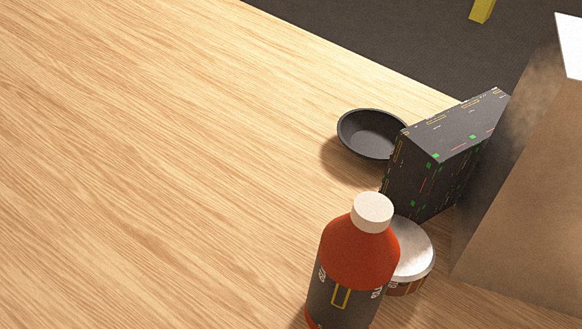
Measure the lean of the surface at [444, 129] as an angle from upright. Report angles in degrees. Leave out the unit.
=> 90
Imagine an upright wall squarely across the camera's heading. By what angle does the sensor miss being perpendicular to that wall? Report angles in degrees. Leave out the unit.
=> 46
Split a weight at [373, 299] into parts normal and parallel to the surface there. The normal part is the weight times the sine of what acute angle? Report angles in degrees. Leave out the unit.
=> 0
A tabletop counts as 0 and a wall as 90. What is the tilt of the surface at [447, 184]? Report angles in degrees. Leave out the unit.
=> 90
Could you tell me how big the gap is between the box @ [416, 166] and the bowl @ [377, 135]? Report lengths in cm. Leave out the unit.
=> 2.2
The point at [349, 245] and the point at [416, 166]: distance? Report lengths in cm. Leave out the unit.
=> 17.1
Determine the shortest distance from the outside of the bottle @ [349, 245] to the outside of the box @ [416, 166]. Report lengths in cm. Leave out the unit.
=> 10.6
